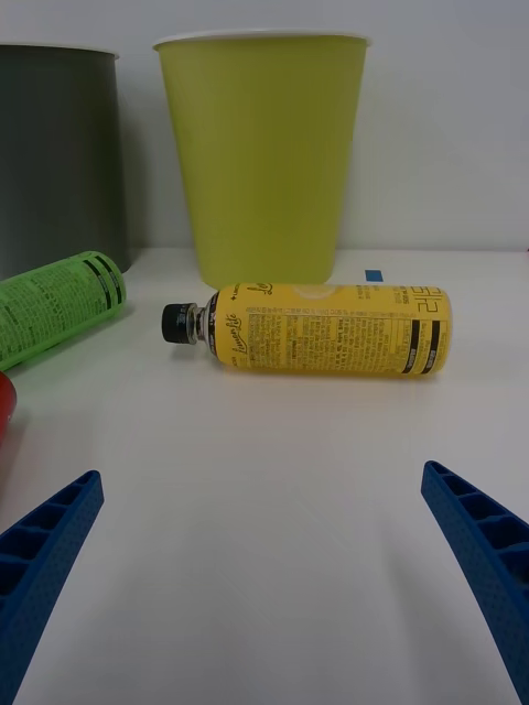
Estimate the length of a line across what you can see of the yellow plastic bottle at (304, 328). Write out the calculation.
True span ≈ 20.5 cm
Edge pixels: (162, 325), (450, 333)
Span in the image = √((450 − 162)² + (333 − 325)²) = 288 px
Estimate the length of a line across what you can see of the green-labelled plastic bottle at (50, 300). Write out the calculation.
True span ≈ 6.4 cm
Edge pixels: (36, 269), (69, 340)
Span in the image = √((69 − 36)² + (340 − 269)²) = 78 px
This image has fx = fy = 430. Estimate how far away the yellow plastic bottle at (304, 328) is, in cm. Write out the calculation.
Distance from the camera = focal length × true span / span in the image = 430 × 20.5 / 288 = 30.6 cm
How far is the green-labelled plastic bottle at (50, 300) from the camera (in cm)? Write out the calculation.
Distance from the camera = focal length × true span / span in the image = 430 × 6.4 / 78 = 35.3 cm
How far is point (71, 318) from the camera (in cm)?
35.9
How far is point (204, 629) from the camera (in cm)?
17.3
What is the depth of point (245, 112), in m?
0.362
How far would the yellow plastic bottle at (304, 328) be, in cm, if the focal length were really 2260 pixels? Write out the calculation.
Distance from the camera = focal length × true span / span in the image = 2260 × 20.5 / 288 = 160.9 cm
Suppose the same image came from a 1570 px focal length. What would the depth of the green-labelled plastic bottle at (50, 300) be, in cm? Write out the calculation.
Distance from the camera = focal length × true span / span in the image = 1570 × 6.4 / 78 = 128.8 cm
